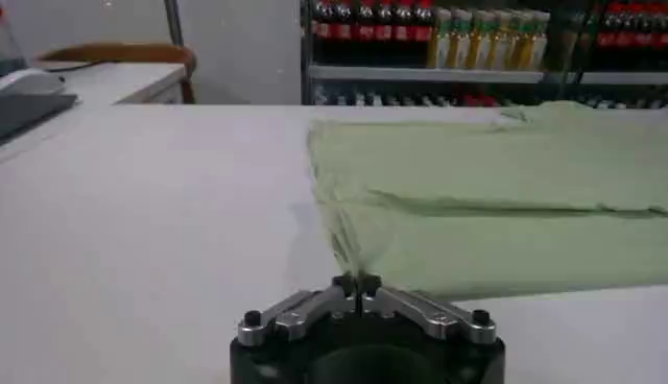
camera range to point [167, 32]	66.4 inches
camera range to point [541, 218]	12.3 inches
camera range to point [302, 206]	12.5 inches
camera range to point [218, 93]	72.8 inches
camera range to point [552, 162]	16.6 inches
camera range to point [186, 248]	10.3 inches
